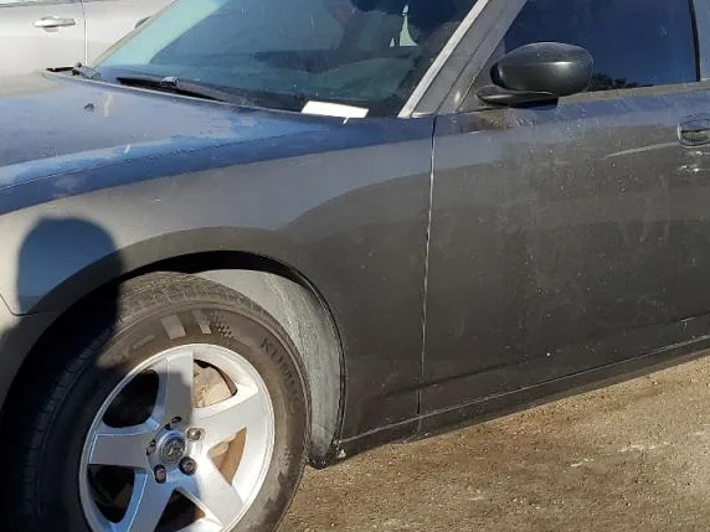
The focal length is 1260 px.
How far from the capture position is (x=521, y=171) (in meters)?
3.58

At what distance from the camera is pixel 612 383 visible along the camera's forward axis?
13.5ft

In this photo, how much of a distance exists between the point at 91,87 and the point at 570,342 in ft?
5.47

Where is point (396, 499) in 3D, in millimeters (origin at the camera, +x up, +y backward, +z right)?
(-707, -3810, 124)

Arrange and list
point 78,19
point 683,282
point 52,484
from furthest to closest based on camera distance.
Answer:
1. point 78,19
2. point 683,282
3. point 52,484

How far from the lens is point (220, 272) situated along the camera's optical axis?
3.17m

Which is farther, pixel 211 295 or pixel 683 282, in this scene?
pixel 683 282

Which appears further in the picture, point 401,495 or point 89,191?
point 401,495

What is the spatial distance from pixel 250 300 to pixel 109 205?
1.48 feet

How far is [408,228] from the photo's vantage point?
3.35 m

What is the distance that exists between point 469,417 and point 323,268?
2.47 ft

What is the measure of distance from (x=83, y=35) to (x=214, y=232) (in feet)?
15.0

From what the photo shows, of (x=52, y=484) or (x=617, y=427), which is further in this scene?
(x=617, y=427)

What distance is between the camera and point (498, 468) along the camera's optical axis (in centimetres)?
408

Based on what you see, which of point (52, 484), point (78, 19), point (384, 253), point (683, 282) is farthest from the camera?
point (78, 19)

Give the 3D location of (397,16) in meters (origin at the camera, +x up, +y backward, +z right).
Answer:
(0.75, -3.79, 0.13)

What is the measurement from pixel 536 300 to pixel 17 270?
5.30ft

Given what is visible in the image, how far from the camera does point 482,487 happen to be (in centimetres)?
392

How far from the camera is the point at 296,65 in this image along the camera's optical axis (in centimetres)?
377

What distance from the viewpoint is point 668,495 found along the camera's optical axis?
3923 mm

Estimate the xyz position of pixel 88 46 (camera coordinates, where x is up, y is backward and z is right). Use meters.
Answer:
(1.27, -7.22, -1.54)

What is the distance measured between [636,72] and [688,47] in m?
0.29

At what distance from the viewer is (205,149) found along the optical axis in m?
3.13
